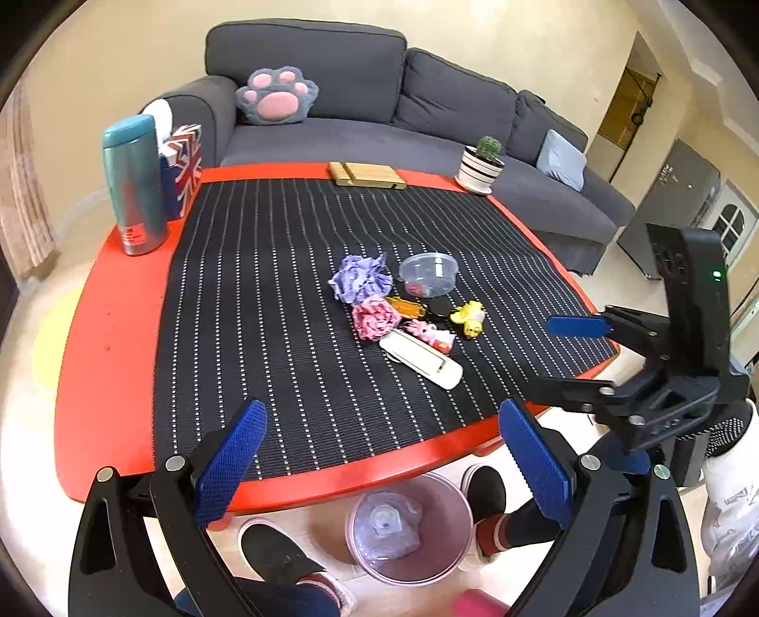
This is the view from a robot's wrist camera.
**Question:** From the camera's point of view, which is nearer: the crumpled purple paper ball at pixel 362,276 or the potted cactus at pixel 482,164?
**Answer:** The crumpled purple paper ball.

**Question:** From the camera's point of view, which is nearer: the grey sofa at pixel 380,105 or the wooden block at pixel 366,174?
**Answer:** The wooden block.

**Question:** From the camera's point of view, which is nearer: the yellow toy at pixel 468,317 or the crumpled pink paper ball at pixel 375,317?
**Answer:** The crumpled pink paper ball.

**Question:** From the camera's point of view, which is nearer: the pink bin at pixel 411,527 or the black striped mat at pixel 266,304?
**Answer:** The black striped mat.

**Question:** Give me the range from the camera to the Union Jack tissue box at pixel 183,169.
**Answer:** 11in.

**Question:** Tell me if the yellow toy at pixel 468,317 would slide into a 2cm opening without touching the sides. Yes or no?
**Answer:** No.

